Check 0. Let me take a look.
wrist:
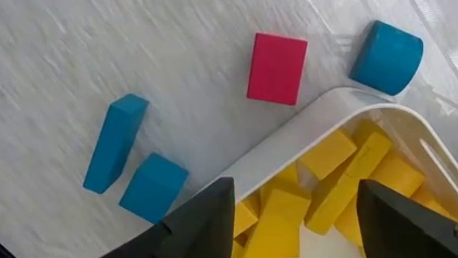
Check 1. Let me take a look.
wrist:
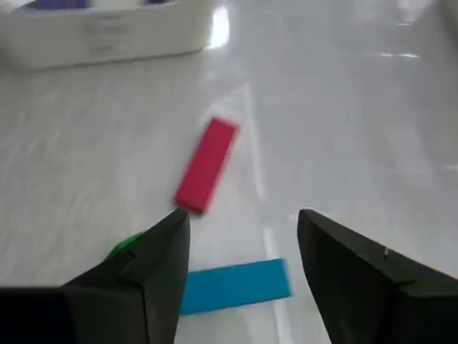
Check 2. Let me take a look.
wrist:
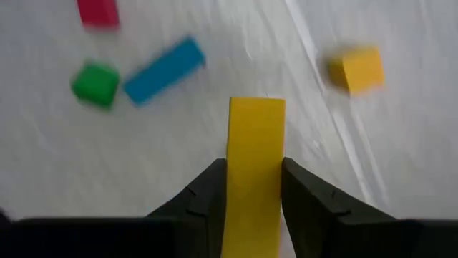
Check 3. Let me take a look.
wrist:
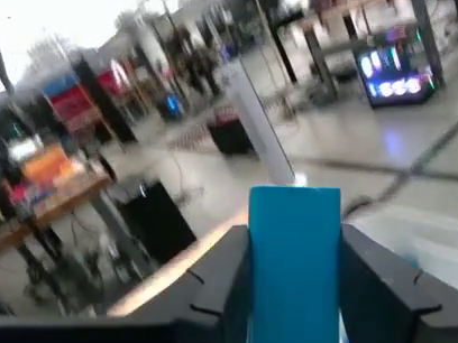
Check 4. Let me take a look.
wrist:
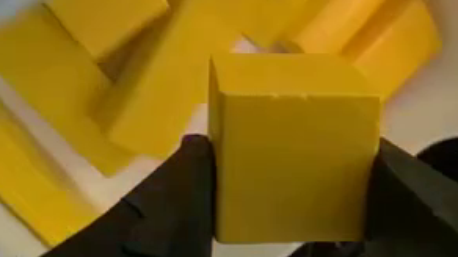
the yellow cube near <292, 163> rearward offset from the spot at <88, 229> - 2.5 centimeters
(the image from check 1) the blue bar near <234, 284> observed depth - 19.7 centimeters
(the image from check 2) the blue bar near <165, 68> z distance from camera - 19.5 centimeters
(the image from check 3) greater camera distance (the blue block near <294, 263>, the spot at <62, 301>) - the spot at <62, 301>
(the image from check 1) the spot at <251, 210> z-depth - 23.6 centimeters
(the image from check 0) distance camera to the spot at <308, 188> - 23.2 centimeters
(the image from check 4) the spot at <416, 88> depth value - 22.2 centimeters
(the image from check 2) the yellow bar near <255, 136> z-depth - 9.9 centimeters
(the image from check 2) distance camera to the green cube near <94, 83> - 19.9 centimeters
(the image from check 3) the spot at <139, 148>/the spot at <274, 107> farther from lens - the spot at <139, 148>
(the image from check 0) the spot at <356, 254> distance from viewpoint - 25.2 centimeters
